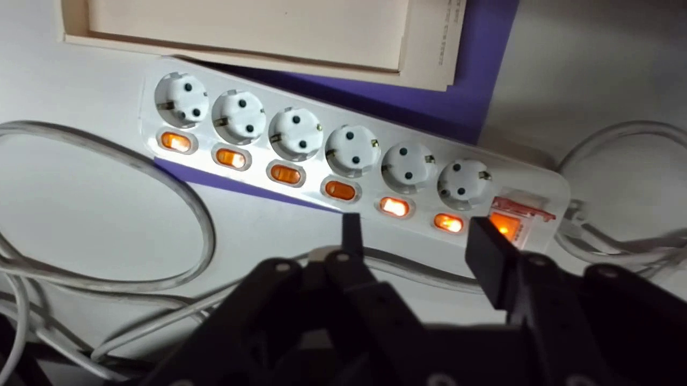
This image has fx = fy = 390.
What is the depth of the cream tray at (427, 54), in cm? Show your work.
Physical size ~ 26.6 cm
Edges: (87, 45), (458, 45)
Size in pixels = 458 - 87 = 371 px
Depth = focal length * physical size / size in pixels = 390 * 26.6 / 371 = 28.0 cm
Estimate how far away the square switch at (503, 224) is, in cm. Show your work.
Physical size ~ 2.5 cm
Edges: (489, 218), (519, 232)
Size in pixels = sqrt((519 - 489)**2 + (232 - 218)**2) = 33 px
Depth = focal length * physical size / size in pixels = 390 * 2.5 / 33 = 29.5 cm
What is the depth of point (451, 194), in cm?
30.0
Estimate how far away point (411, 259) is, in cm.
34.4
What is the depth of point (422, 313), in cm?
35.7
